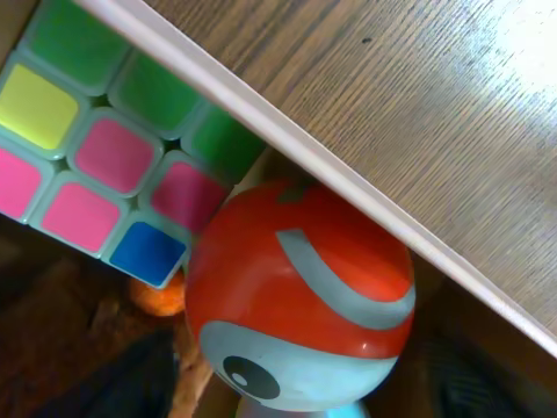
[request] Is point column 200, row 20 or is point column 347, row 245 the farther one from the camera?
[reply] Point column 200, row 20
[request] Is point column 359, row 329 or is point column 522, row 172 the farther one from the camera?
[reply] Point column 522, row 172
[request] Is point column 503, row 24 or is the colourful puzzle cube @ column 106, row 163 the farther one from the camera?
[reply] Point column 503, row 24
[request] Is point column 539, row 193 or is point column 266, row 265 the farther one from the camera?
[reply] Point column 539, row 193
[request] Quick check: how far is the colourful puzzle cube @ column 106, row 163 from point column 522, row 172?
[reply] Around 6.9 in
